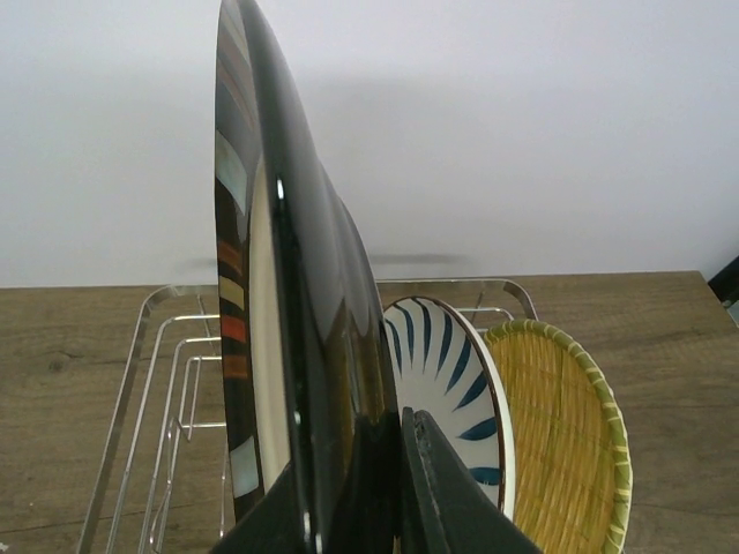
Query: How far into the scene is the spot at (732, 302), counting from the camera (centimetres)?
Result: about 58.3 centimeters
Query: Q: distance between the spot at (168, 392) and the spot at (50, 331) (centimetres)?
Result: about 14.6 centimeters
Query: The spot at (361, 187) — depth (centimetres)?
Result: about 40.7 centimeters
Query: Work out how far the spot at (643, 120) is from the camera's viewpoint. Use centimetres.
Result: about 37.8 centimeters
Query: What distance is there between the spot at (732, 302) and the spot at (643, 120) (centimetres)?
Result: about 35.9 centimeters
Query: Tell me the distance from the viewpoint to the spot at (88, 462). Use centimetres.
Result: about 36.8 centimeters
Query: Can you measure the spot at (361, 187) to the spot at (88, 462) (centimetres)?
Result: about 32.7 centimeters
